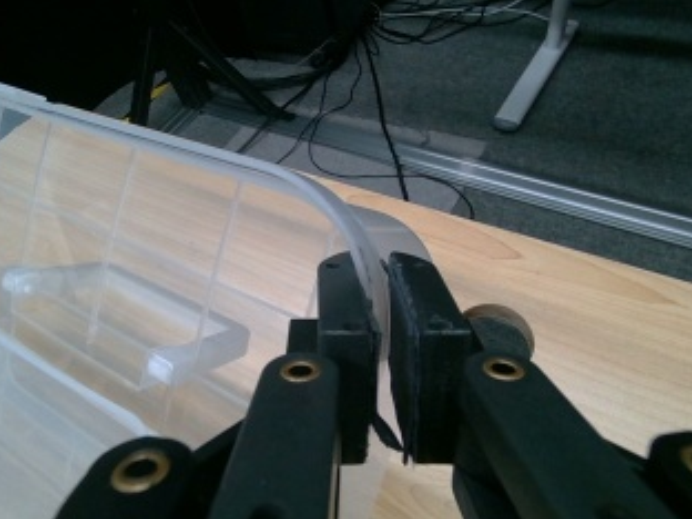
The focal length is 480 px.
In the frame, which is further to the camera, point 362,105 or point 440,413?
point 362,105

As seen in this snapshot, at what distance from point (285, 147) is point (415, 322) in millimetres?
1407

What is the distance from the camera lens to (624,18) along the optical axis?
152.0 cm

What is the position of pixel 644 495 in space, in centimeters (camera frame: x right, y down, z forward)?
(3.0, 2.4, 4.9)

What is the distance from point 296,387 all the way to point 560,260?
11.92 inches

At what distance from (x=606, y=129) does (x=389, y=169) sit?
1.885 feet

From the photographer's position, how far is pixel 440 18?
1684 mm

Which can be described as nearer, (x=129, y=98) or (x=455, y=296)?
(x=455, y=296)

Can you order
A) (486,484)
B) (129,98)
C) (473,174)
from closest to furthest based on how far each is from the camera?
1. (486,484)
2. (473,174)
3. (129,98)

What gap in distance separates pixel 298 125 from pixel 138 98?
487 millimetres

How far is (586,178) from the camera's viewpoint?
46.83 inches

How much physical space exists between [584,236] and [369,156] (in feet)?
1.924

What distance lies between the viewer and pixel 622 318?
0.299 meters

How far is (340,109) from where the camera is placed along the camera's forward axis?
58.68 inches

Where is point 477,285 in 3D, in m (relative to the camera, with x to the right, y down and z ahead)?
(0.089, 0.017, 0.327)

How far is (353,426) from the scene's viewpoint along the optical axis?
0.078 m

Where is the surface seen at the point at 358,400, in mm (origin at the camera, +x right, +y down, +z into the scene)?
(2, 23, 78)

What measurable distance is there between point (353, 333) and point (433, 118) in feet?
4.633

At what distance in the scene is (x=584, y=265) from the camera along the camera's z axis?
0.324 m

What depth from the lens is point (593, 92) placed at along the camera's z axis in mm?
1356

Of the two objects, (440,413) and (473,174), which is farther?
(473,174)

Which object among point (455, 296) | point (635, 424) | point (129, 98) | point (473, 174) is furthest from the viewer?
point (129, 98)

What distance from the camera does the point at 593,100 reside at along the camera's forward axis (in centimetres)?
133.8
